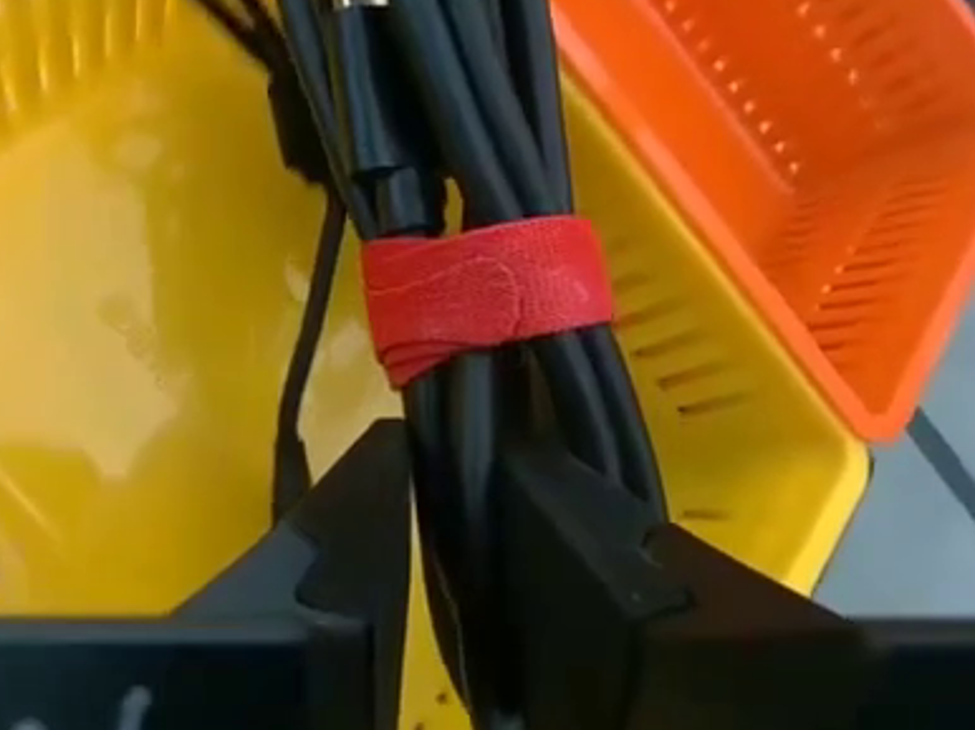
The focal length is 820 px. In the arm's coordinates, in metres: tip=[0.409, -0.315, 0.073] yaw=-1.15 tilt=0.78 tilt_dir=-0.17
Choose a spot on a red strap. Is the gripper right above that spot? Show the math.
Red strap: at (506, 284)
Spot straight below the gripper: (451, 461)
Gap right in the image ≈ -0.007 m, after correcting for the viewing angle (in raw pixels, the point is right of the landing spot)
Gap up in the image ≈ 0.017 m
Image right, in the arm's axes = (cos(yaw), sin(yaw)) = (cos(-1.15), sin(-1.15)) = (0.408, -0.913)
Image up, in the arm's axes = (-sin(yaw), cos(yaw)) = (0.913, 0.408)
Move = gap right · image right + gap up · image up = -0.007 · (0.408, -0.913) + 0.017 · (0.913, 0.408) = (0.013, 0.013) m
Goal = tip + move = (0.409, -0.315) + (0.013, 0.013) = (0.422, -0.302) m
Length of the move = √(0.013² + 0.013²) = 0.018 m
Lined up (within 0.02 m)? 0.018 < 0.02, so yes
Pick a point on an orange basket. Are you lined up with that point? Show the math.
Orange basket: at (819, 109)
Spot straight below the gripper: (451, 461)
Gap right in the image ≈ 0.134 m
Gap up in the image ≈ 0.100 m
Image right, in the arm's axes = (cos(yaw), sin(yaw)) = (cos(-1.15), sin(-1.15)) = (0.408, -0.913)
Image up, in the arm's axes = (-sin(yaw), cos(yaw)) = (0.913, 0.408)
Move = gap right · image right + gap up · image up = 0.134 · (0.408, -0.913) + 0.100 · (0.913, 0.408) = (0.146, -0.082) m
Goal = tip + move = (0.409, -0.315) + (0.146, -0.082) = (0.555, -0.397) m
Length of the move = √(0.146² + (-0.082)²) = 0.167 m
Lined up (within 0.02 m)? 0.167 ≥ 0.02, so no
